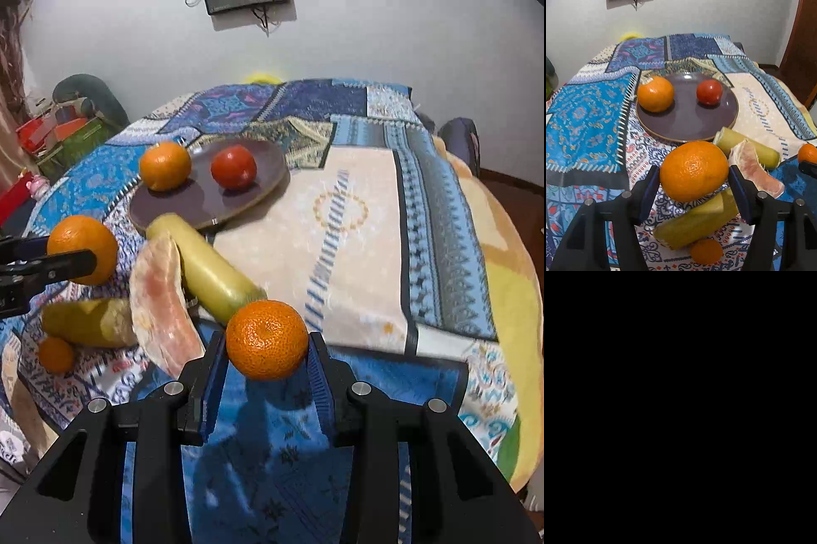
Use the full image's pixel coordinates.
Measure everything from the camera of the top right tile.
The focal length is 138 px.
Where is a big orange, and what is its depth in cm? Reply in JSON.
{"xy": [694, 171], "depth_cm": 9.6}
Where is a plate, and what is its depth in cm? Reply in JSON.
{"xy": [686, 127], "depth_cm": 23.2}
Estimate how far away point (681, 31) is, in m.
1.078
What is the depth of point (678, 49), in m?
0.455
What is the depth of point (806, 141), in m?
0.231
